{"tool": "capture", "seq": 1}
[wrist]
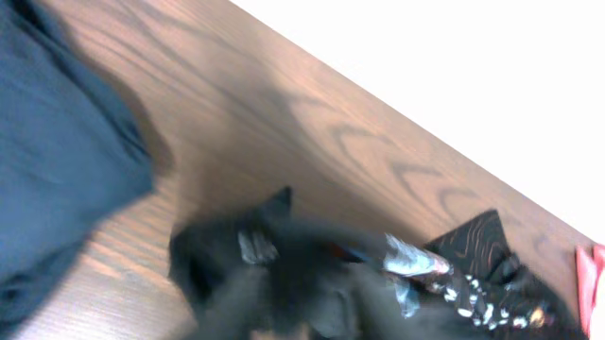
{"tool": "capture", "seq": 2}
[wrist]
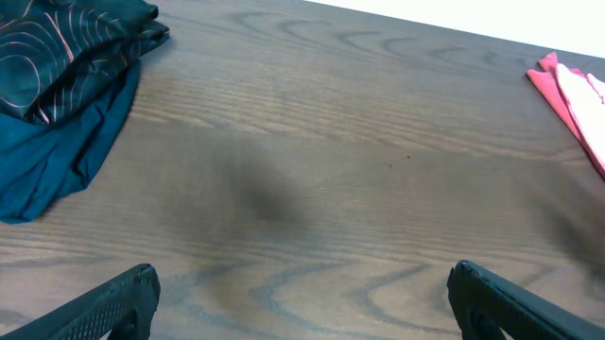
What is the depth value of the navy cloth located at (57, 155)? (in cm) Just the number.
32.1
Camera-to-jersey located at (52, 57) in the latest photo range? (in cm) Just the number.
29.2
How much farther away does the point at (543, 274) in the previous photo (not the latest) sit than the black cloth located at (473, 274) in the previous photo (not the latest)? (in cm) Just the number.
8.3
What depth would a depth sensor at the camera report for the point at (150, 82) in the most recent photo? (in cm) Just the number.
43.9
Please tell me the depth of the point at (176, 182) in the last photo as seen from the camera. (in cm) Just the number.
37.2
